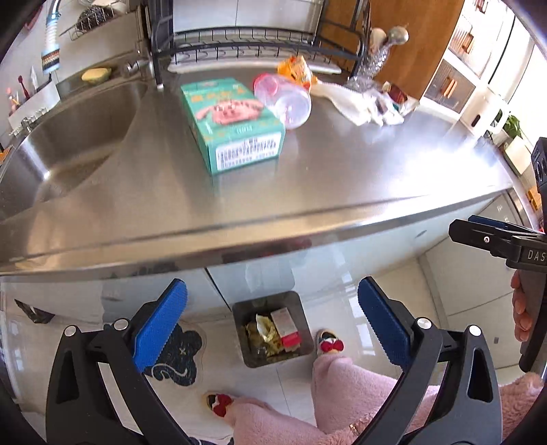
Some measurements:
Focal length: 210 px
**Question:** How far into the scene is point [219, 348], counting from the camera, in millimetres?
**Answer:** ~769 mm

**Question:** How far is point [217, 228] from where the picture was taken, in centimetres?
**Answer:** ~17.1 cm

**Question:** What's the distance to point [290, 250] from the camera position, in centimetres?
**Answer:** ~19.5 cm

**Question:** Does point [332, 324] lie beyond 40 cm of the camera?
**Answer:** yes

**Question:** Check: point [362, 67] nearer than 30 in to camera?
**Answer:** yes

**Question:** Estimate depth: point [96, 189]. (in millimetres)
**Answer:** ~172 mm

